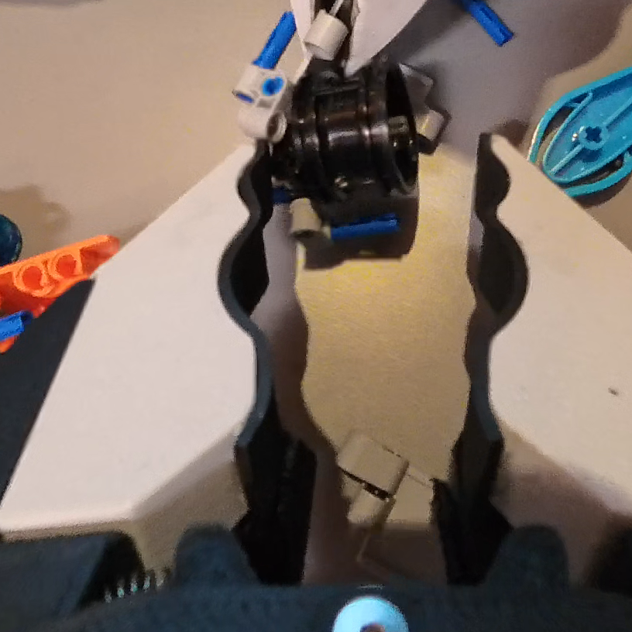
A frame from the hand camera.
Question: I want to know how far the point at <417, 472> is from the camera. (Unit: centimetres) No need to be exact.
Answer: 15

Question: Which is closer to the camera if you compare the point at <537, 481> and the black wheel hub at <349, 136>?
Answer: point at <537, 481>

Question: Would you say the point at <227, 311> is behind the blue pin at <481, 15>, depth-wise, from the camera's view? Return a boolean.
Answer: false

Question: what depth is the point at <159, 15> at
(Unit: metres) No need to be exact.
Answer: 0.17

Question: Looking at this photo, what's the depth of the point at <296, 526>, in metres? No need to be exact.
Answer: 0.16

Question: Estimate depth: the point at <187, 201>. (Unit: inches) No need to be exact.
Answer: 4

